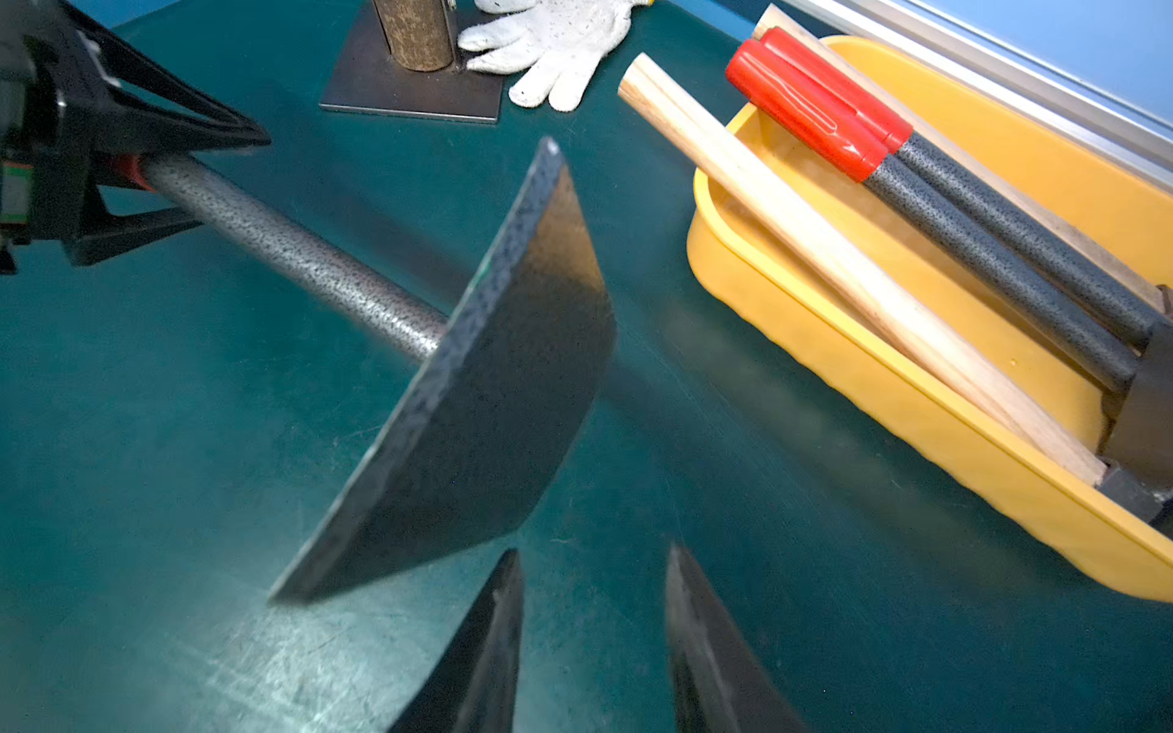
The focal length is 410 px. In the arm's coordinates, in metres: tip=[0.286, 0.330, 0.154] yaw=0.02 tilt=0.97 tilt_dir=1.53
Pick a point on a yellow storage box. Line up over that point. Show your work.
Yellow storage box: at (779, 296)
Spot straight below the gripper: (562, 594)
Error right in the picture ≈ 0.116 m
Error up in the picture ≈ 0.139 m
Picture right, in the arm's axes = (cos(yaw), sin(yaw)) = (cos(0.02), sin(0.02)) = (1.000, 0.020)
Picture up, in the arm's axes = (-sin(yaw), cos(yaw)) = (-0.020, 1.000)
Move = error right · picture right + error up · picture up = 0.116 · (1.000, 0.020) + 0.139 · (-0.020, 1.000) = (0.113, 0.141) m
Target = tip + move = (0.286, 0.330) + (0.113, 0.141) = (0.399, 0.471) m
Length of the move = √(0.113² + 0.141²) = 0.181 m
Lined up to begin with (within 0.02 m)? 0.181 ≥ 0.02, so no
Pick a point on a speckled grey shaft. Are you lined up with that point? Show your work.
Speckled grey shaft: at (352, 288)
Spot straight below the gripper: (562, 594)
Error right in the picture ≈ -0.090 m
Error up in the picture ≈ 0.096 m
Picture right, in the arm's axes = (cos(yaw), sin(yaw)) = (cos(0.02), sin(0.02)) = (1.000, 0.020)
Picture up, in the arm's axes = (-sin(yaw), cos(yaw)) = (-0.020, 1.000)
Move = error right · picture right + error up · picture up = -0.090 · (1.000, 0.020) + 0.096 · (-0.020, 1.000) = (-0.092, 0.094) m
Target = tip + move = (0.286, 0.330) + (-0.092, 0.094) = (0.194, 0.424) m
Length of the move = √((-0.092)² + 0.094²) = 0.132 m
Lined up (within 0.02 m)? 0.132 ≥ 0.02, so no
